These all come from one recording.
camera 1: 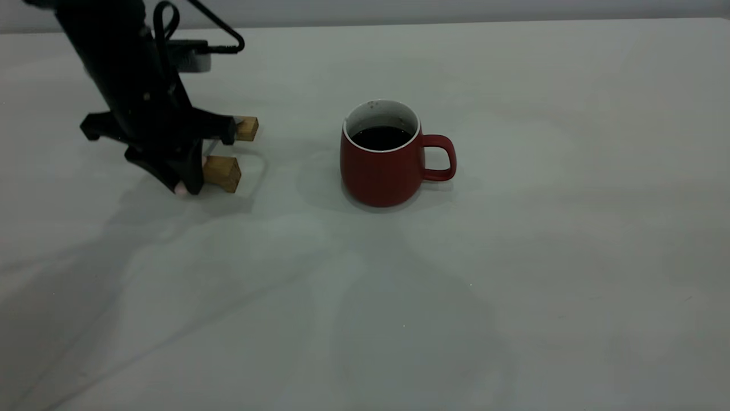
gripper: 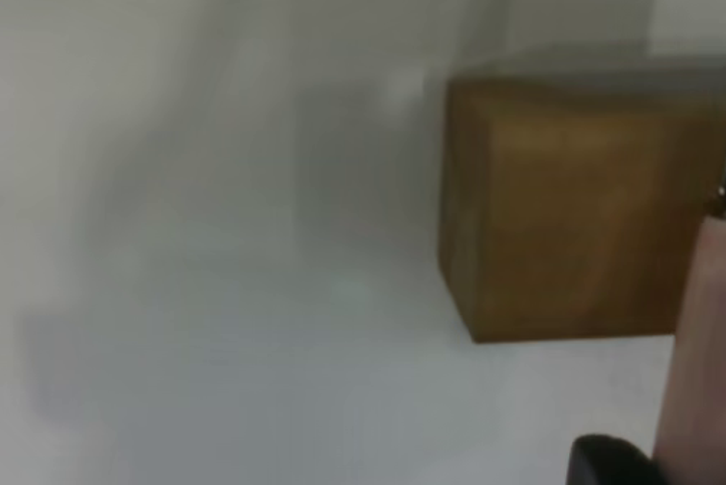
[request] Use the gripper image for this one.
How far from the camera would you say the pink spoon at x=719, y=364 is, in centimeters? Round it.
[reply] 11
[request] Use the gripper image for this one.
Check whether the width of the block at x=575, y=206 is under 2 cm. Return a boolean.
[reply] False
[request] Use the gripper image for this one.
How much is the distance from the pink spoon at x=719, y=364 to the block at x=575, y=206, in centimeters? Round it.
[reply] 3
